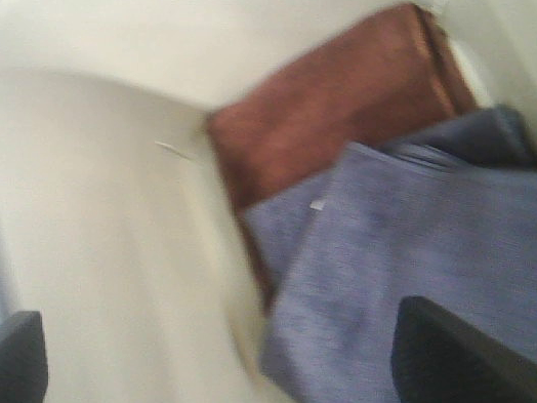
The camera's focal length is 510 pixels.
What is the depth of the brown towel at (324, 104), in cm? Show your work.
True size: about 16.1 cm
Edges: (218, 152), (448, 50)
Size in pixels = sqrt((448 - 218)^2 + (152 - 50)^2) = 252 px
Distance from the camera = focal length * true size / size in pixels = 510 * 16.1 / 252 = 32.6 cm
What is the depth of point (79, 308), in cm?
23.9
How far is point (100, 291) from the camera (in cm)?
25.8
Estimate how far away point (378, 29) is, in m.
0.31
